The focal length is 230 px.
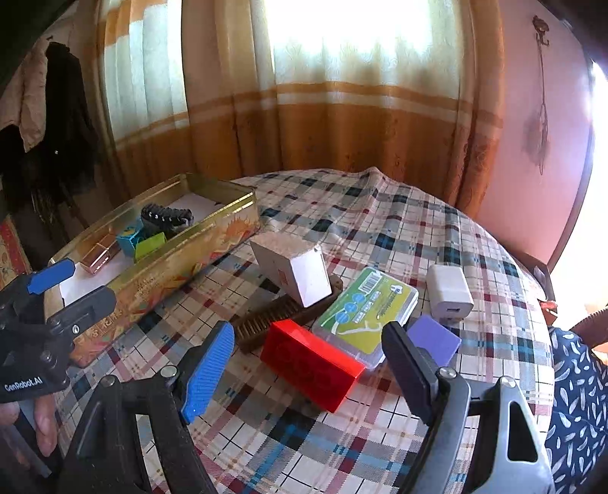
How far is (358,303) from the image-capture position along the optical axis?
16.5 centimetres

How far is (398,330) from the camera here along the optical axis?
0.094m

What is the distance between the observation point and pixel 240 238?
0.884ft

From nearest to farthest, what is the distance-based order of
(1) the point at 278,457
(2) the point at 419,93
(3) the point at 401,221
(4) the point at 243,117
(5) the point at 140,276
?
(1) the point at 278,457 < (5) the point at 140,276 < (3) the point at 401,221 < (2) the point at 419,93 < (4) the point at 243,117

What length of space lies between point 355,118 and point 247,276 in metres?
0.544

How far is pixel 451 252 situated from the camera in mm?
228

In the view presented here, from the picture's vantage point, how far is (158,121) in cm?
75.4

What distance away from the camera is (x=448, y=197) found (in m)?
0.523

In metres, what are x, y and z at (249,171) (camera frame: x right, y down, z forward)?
(-0.207, -0.324, 0.779)

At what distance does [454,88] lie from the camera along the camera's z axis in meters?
0.360

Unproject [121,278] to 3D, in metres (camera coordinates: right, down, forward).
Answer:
(-0.159, 0.014, 0.153)

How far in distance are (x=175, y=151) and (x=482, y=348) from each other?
114.1 cm

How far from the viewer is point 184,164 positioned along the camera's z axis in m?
0.852

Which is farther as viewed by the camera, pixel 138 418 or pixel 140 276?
pixel 140 276

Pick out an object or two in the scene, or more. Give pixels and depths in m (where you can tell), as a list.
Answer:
- green-labelled case (365,312): 0.158 m
- checked cloth (380,228): 0.279 m
- brown comb (266,319)
- red box (312,363): 0.128 m
- white charger (448,293): 0.168 m
- white box (293,270): 0.153 m

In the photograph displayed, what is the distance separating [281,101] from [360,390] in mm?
705

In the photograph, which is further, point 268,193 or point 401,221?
point 268,193

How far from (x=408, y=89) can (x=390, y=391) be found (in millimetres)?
658
